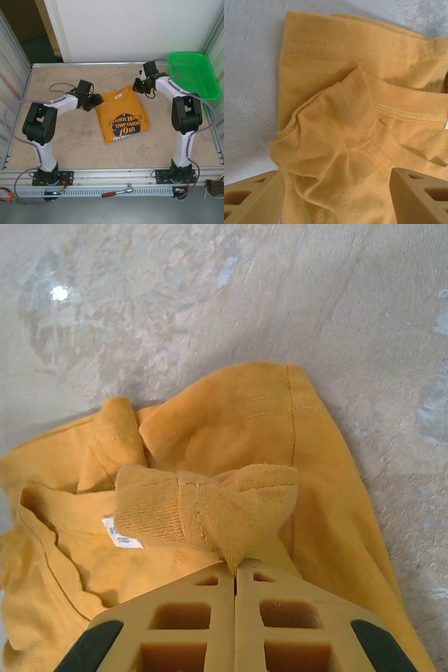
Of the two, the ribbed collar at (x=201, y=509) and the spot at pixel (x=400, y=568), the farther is the spot at pixel (x=400, y=568).
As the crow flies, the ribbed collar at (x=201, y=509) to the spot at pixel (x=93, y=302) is 8 in.
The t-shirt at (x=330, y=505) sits 6 in from the camera.
